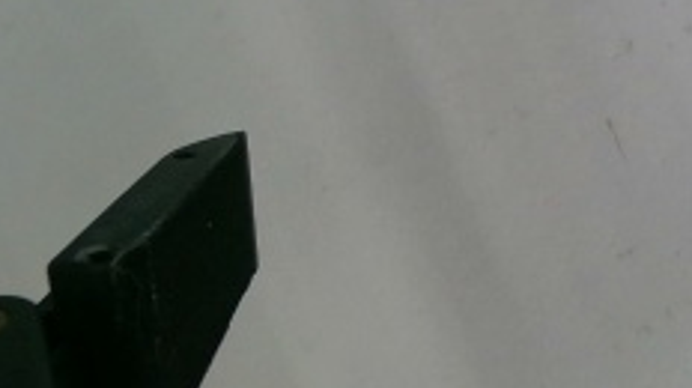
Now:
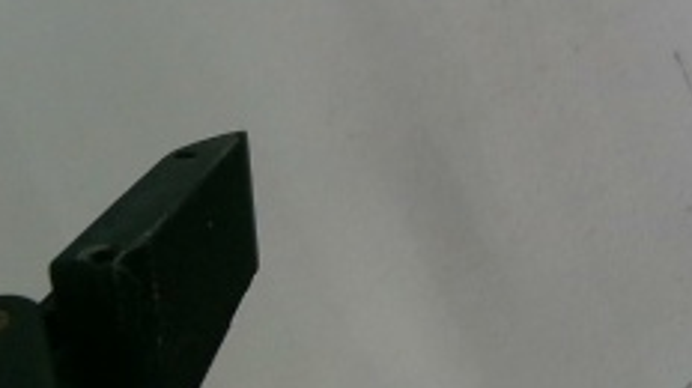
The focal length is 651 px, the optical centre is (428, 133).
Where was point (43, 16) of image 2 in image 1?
[57, 79]
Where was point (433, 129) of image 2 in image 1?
[397, 183]
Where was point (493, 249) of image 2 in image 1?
[448, 289]
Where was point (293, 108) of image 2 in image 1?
[275, 163]
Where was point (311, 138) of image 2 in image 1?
[290, 189]
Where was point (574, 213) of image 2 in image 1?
[519, 258]
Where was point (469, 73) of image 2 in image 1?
[429, 134]
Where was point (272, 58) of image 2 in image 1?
[258, 119]
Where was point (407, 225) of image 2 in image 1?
[372, 267]
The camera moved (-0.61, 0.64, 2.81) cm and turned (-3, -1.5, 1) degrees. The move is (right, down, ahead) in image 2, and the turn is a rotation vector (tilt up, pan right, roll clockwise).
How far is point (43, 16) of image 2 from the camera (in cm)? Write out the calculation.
Same point in image 1: (57, 79)
Lens distortion: small
With the camera's turn undone = (57, 79) rotated by (3, 1.5, -1) degrees = (76, 52)
Parallax in y = 52 - 16 = 36 px
Pixels from centre = 52 - 133 = -81 px
Depth = (focal length * move down - pixels from centre * move ahead) / parallax = (651 * 0.64 - (-81) * 2.81) / 36 = (416.64 - (-227.61)) / 36 = 644.25 / 36 = 17.9 cm
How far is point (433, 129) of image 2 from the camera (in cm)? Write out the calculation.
Same point in image 1: (397, 183)
Lens distortion: small
With the camera's turn undone = (397, 183) rotated by (3, 1.5, -1) degrees = (415, 149)
Parallax in y = 149 - 129 = 20 px
Pixels from centre = 149 - 133 = 16 px
Depth = (focal length * move down - pixels from centre * move ahead) / parallax = (651 * 0.64 - 16 * 2.81) / 20 = (416.64 - 44.96) / 20 = 371.68 / 20 = 18.6 cm
